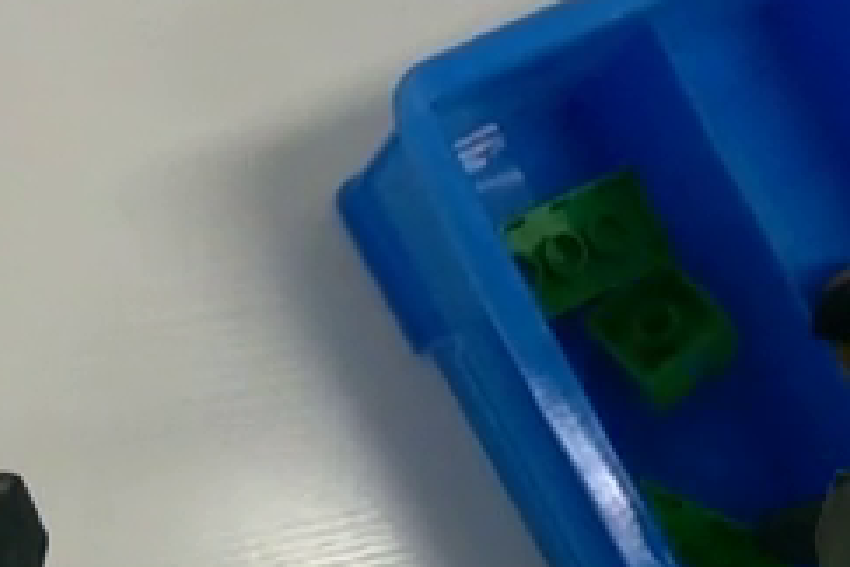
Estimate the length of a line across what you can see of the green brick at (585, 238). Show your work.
Real span ~ 3.1 cm
Endpoints: (565, 193), (608, 289)
Apparent span = sqrt((608 - 565)**2 + (289 - 193)**2) = 105 px
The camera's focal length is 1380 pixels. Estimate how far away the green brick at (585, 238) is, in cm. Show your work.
Distance = focal length * real span / apparent span = 1380 * 3.1 / 105 = 40.7 cm
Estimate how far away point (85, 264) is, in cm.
37.4
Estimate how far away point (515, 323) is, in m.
0.323
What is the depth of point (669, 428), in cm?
41.3
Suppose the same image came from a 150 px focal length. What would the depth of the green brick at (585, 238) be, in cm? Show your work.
Distance = focal length * real span / apparent span = 150 * 3.1 / 105 = 4.4 cm
